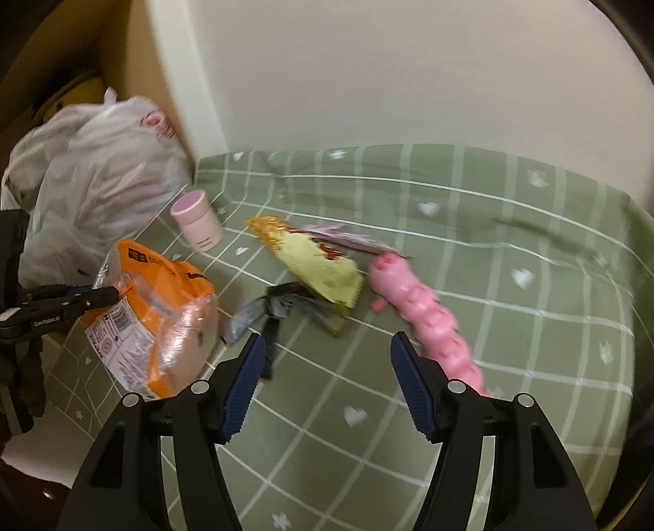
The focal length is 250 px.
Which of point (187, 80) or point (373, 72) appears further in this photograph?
point (187, 80)

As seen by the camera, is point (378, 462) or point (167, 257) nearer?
point (378, 462)

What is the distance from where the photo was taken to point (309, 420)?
0.16 m

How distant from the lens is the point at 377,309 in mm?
208

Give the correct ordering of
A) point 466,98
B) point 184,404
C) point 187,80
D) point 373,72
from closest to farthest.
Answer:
1. point 184,404
2. point 466,98
3. point 373,72
4. point 187,80

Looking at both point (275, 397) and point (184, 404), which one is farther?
point (275, 397)

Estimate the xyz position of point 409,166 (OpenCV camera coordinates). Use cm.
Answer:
(7.4, -9.6, 20.4)

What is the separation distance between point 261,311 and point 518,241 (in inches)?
9.14

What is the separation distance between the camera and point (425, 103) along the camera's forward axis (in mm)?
178

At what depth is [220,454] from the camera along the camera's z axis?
143 millimetres

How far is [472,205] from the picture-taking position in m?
0.18

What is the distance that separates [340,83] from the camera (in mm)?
203

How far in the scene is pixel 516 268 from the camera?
0.16 m

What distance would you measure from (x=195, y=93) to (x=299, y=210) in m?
0.25

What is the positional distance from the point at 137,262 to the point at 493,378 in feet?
1.05

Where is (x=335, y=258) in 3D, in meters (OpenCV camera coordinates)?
(0.007, -0.013, 0.213)

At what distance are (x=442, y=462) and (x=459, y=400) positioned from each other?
25 mm

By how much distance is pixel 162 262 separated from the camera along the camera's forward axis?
0.19 m

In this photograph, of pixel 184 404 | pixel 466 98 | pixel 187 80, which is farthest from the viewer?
pixel 187 80

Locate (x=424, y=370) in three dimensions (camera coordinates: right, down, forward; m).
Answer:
(0.036, 0.036, 0.084)

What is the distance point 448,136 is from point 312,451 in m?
0.28

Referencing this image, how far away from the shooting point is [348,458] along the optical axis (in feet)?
0.45

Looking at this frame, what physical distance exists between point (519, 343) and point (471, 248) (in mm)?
90
